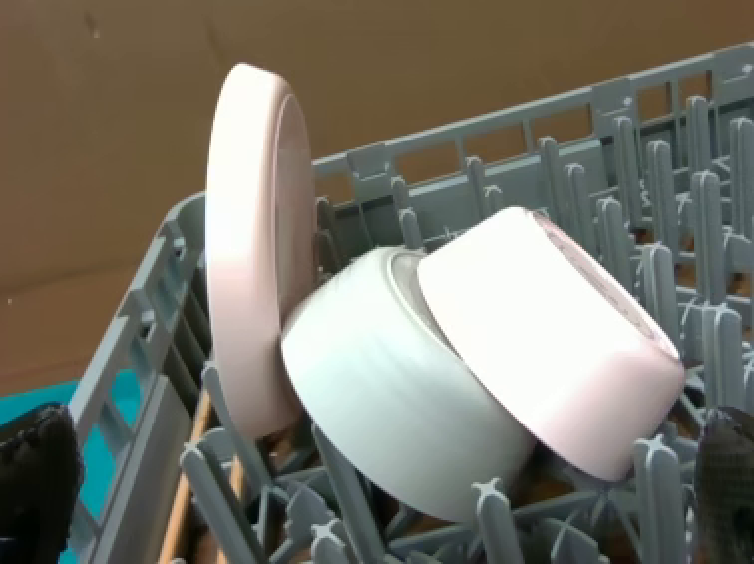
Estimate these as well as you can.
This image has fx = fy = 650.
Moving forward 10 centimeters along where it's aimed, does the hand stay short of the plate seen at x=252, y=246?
Yep.
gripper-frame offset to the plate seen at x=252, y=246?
Left by 2.0 inches, down by 1.7 inches, forward by 5.5 inches.
